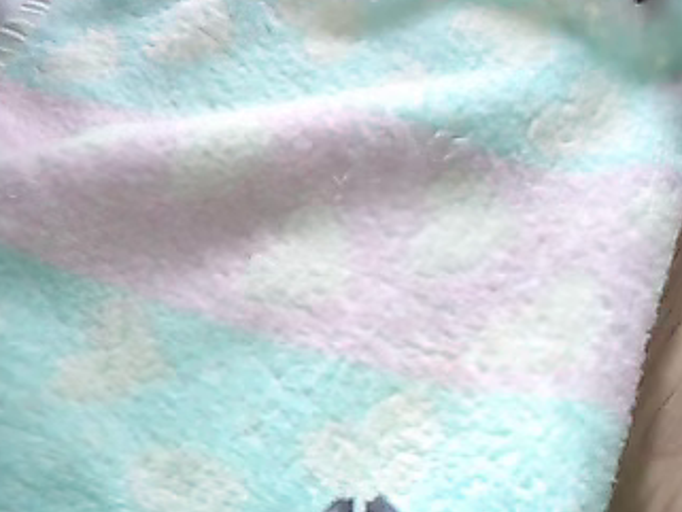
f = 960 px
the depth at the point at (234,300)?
About 24.6 centimeters.
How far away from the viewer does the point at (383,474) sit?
About 21.6 centimeters.
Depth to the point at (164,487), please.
About 21.6 centimeters.
